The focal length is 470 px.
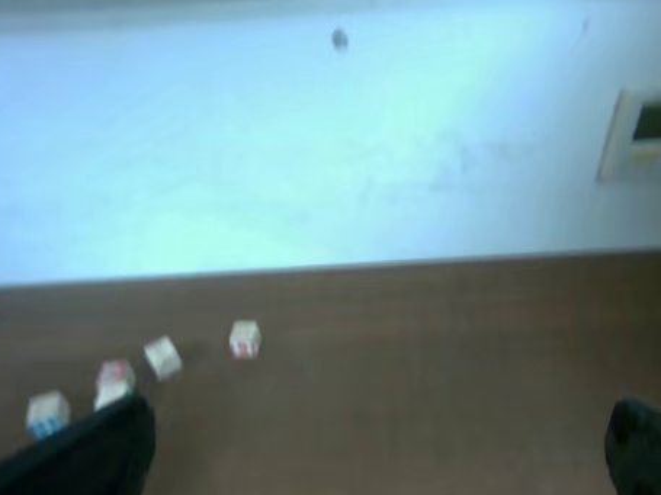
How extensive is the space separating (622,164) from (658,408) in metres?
0.316

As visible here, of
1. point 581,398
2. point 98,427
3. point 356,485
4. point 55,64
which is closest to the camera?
point 98,427

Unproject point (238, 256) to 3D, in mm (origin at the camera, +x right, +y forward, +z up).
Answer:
(-137, 738, -13)

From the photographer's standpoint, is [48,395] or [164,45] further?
[48,395]

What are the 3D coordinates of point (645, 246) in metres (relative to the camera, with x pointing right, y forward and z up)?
(0.501, 0.699, 0.002)

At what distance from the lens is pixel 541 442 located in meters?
0.482

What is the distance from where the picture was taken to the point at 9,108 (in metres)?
0.602

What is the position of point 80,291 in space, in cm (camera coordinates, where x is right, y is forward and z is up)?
(-37.8, 75.7, -6.7)

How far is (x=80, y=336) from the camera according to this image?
0.682 meters

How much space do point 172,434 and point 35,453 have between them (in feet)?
1.718

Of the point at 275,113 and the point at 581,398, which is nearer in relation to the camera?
the point at 581,398

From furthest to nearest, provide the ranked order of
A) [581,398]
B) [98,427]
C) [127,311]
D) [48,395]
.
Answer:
[127,311], [48,395], [581,398], [98,427]

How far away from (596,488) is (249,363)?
41.3cm

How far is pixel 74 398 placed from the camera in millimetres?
601

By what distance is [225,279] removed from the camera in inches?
29.26

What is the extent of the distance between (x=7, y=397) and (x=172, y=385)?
200 mm

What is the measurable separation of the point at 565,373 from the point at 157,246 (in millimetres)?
592

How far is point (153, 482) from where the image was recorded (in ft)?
1.651

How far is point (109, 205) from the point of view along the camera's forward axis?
687 mm

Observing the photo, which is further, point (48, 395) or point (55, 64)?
point (48, 395)

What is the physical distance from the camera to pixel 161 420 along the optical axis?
1.842 feet

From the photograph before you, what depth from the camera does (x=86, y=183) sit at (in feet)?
2.183

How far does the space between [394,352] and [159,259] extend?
39.0cm
